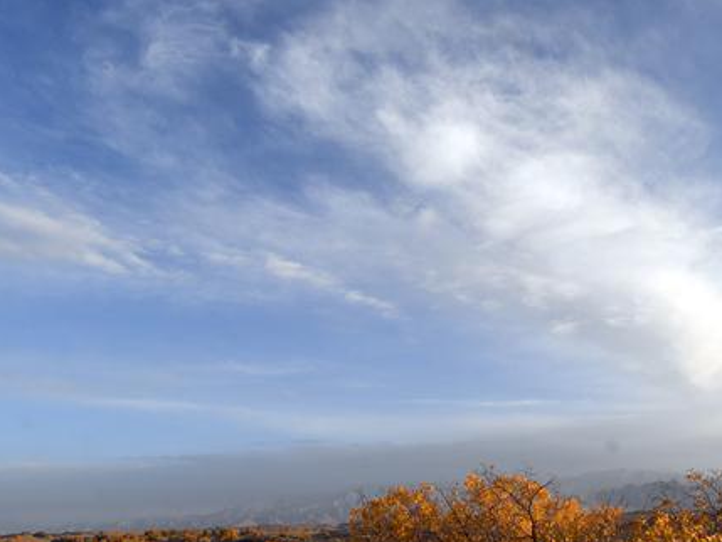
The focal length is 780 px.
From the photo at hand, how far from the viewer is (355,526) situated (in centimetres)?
1293

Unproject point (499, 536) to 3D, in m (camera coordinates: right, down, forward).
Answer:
(1.96, 3.79, 10.61)

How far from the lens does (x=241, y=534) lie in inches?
1998

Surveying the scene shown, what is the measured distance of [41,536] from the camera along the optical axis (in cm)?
6065

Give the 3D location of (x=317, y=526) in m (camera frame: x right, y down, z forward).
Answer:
(-3.61, 21.68, 63.31)

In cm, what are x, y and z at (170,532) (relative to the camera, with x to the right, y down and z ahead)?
(-1444, 2025, 5777)

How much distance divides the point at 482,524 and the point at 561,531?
5.13 feet

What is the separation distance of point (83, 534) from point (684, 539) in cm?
5954

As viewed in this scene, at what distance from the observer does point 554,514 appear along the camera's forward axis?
36.7 ft

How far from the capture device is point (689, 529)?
24.9 ft

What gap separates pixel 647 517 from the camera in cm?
904

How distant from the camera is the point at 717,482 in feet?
27.3

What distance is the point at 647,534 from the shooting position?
819 cm

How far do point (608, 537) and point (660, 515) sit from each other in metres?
0.71

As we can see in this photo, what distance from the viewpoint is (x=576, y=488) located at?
54.9 feet
